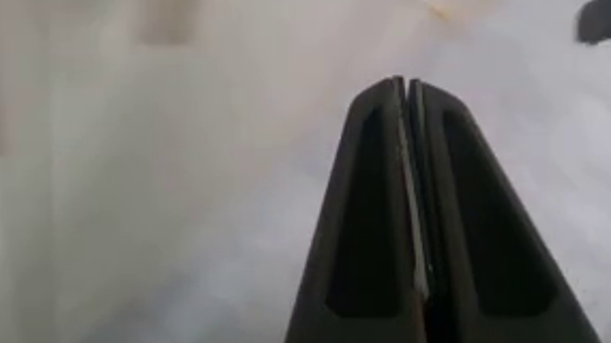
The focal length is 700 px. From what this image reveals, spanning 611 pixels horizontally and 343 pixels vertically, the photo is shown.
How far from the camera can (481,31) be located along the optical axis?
1.09 meters

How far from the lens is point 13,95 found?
259 millimetres

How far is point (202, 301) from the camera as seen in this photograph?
78.6 centimetres

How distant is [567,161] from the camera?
41.30 inches
